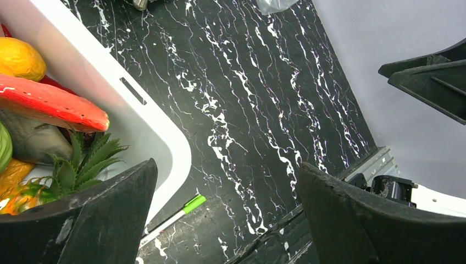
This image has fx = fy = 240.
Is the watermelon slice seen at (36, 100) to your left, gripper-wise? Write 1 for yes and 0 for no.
1

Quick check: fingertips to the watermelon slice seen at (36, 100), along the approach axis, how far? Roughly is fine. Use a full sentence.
The approach-axis offset between the TCP and the watermelon slice seen at (36, 100) is 0.10 m.

